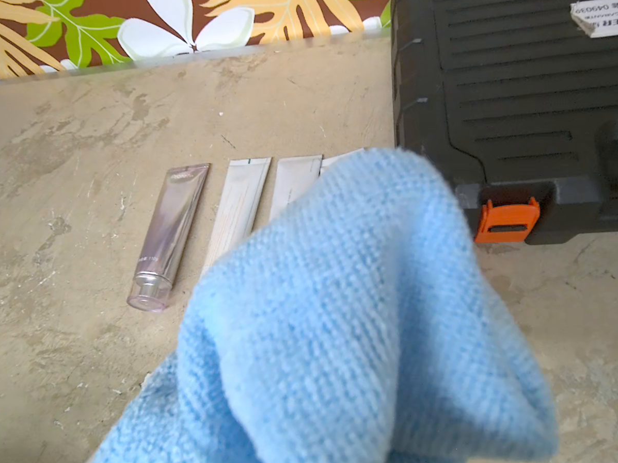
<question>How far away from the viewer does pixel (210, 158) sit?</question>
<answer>41.1 centimeters.</answer>
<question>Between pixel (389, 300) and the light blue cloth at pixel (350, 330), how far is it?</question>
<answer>1.0 centimeters.</answer>
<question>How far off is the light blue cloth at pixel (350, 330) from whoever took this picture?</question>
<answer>6.4 centimeters.</answer>
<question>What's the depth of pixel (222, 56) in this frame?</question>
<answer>49.6 centimeters.</answer>
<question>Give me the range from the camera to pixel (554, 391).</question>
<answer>23.8 centimeters.</answer>
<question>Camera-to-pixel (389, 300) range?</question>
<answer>6.8 centimeters.</answer>
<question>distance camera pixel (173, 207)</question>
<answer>37.2 centimeters.</answer>
